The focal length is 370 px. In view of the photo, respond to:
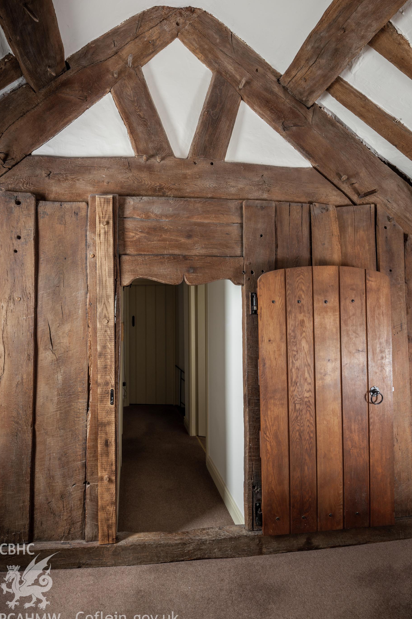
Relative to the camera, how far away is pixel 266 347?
230 centimetres

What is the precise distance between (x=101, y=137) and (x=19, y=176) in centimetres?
56

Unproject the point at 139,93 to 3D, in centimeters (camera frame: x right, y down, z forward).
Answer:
(-42, -134, 230)

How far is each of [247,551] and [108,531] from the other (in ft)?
2.83

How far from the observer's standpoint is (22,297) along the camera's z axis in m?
2.21

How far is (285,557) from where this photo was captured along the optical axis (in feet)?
7.47

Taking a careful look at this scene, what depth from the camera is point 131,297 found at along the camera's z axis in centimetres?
628

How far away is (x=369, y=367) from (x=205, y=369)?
2137mm

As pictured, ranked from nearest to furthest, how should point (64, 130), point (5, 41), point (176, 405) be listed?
point (5, 41), point (64, 130), point (176, 405)

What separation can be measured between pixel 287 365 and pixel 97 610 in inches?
63.6

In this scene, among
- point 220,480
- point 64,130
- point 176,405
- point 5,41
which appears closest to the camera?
point 5,41

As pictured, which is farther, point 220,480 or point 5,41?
point 220,480

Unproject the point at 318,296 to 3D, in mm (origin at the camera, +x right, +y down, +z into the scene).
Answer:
(709, -82, 2328)

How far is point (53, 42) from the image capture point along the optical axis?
6.62 ft

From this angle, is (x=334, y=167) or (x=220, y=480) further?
(x=220, y=480)

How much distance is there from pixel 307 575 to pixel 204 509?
3.52 ft

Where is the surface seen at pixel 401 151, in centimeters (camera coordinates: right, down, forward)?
(131, -106, 246)

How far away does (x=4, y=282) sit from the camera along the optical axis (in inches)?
86.5

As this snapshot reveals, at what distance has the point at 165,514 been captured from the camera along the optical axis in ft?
9.63

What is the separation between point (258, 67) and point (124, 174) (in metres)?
1.14

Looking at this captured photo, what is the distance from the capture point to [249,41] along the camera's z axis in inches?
91.8

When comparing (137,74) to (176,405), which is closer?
(137,74)

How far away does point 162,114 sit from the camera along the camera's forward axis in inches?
93.1
